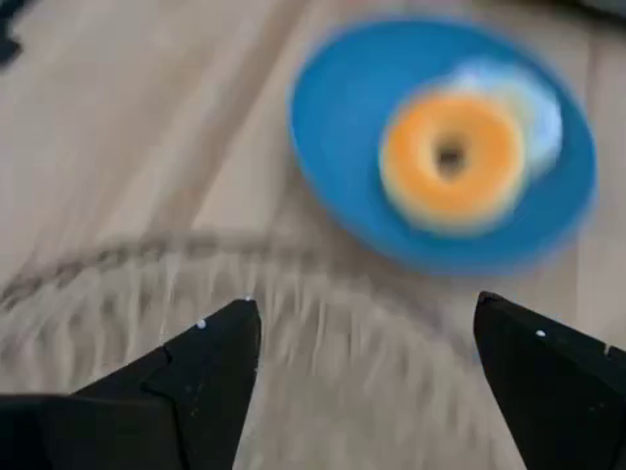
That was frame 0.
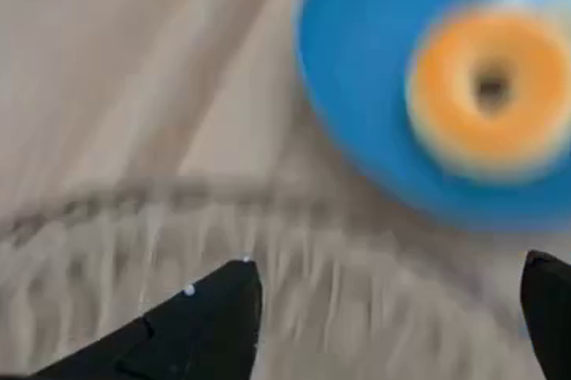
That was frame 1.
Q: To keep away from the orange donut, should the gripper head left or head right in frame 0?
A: Left.
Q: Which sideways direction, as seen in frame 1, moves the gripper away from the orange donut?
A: Left.
